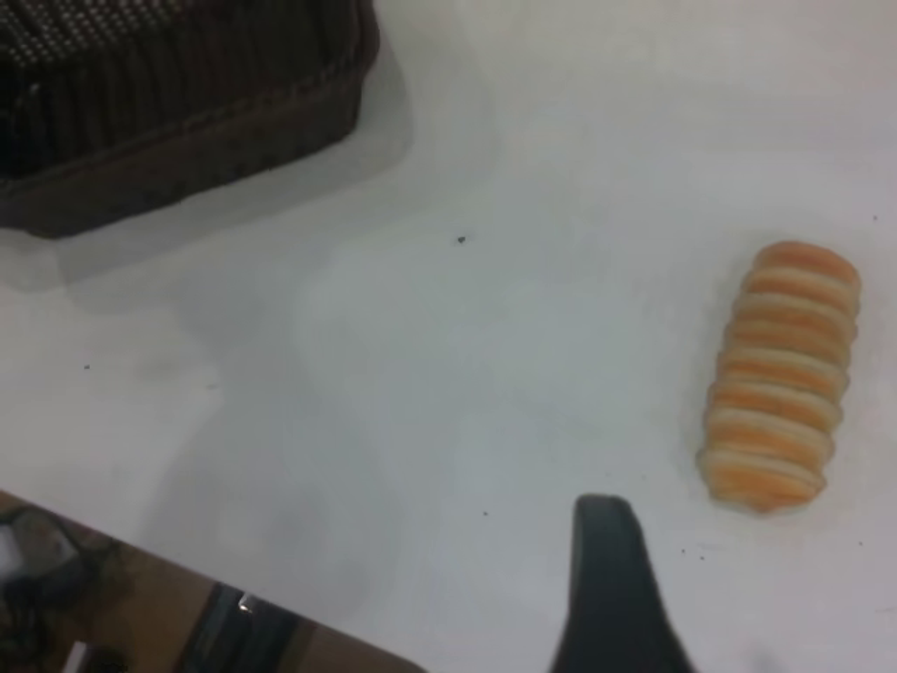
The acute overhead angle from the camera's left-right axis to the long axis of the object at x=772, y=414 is 70°.
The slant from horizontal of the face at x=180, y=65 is 8°.
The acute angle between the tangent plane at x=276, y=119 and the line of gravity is 18°.
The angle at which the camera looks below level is 66°.
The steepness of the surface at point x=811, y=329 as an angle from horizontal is 9°.
